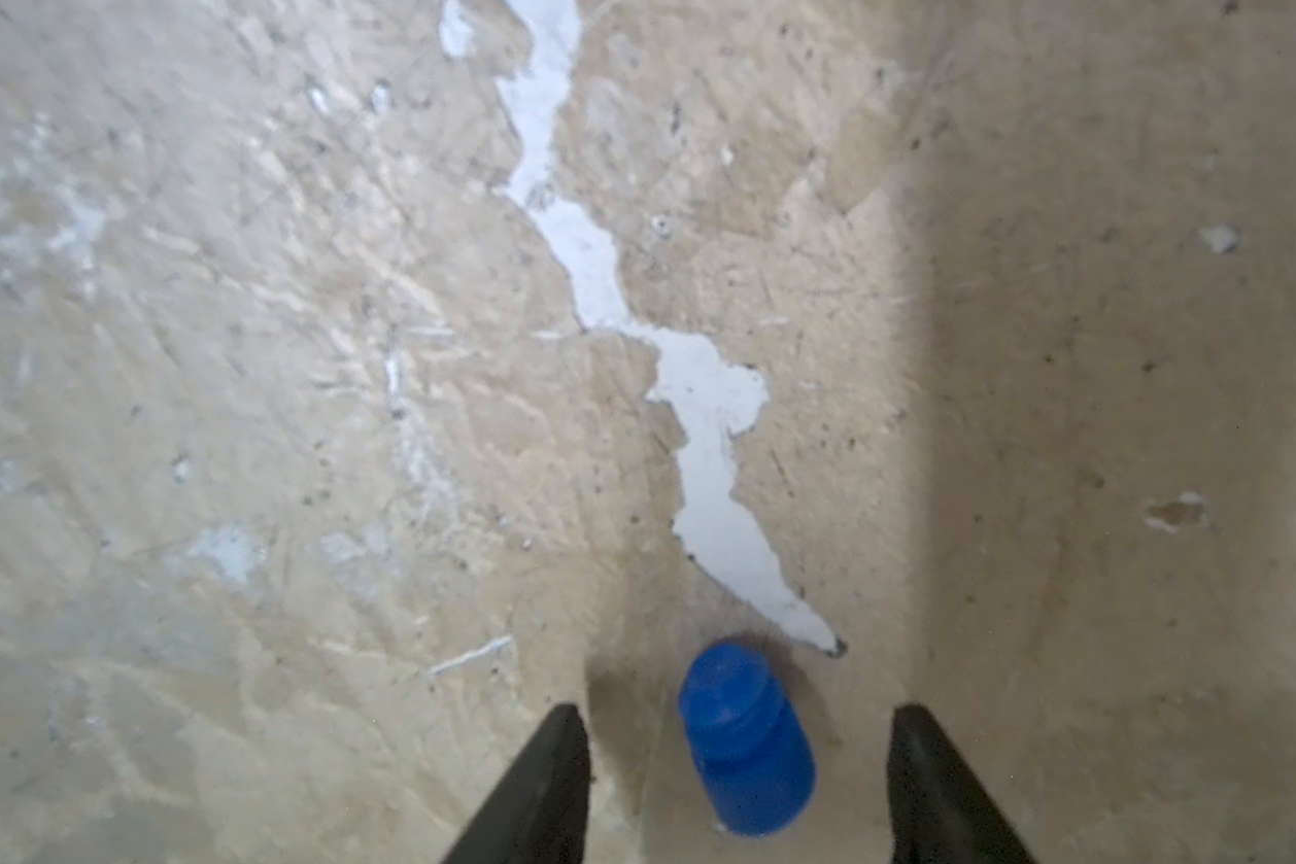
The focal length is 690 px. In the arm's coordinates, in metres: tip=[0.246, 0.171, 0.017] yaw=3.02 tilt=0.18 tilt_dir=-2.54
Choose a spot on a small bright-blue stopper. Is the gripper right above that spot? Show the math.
Small bright-blue stopper: pixel (745, 742)
Going straight down, the gripper lands at: (741, 747)
Gap right in the picture ≈ 0.001 m
Gap up in the picture ≈ 0.004 m
Picture right, in the arm's axes = (cos(yaw), sin(yaw)) = (cos(3.02), sin(3.02)) = (-0.993, 0.121)
Picture up, in the arm's axes = (-sin(yaw), cos(yaw)) = (-0.121, -0.993)
Move = gap right × picture right + gap up × picture up = 0.001 × (-0.993, 0.121) + 0.004 × (-0.121, -0.993) = (-0.001, -0.004) m
Target = tip + move = (0.246, 0.171) + (-0.001, -0.004) = (0.245, 0.167) m
Distance to move = √((-0.001)² + (-0.004)²) = 0.004 m
Lined up (within 0.02 m)? 0.004 < 0.02, so yes
